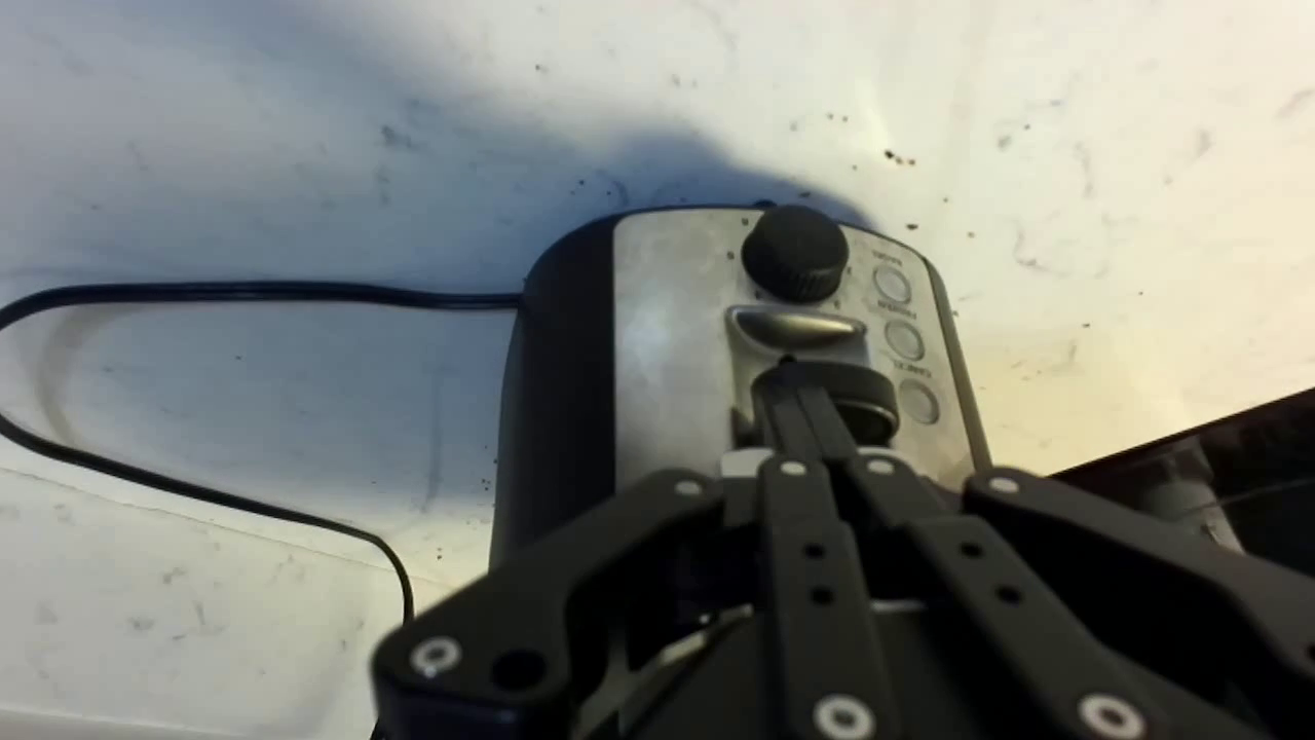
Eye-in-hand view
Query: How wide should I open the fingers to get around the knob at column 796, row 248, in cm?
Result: about 2.7 cm
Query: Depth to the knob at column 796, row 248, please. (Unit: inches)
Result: about 7.9 in
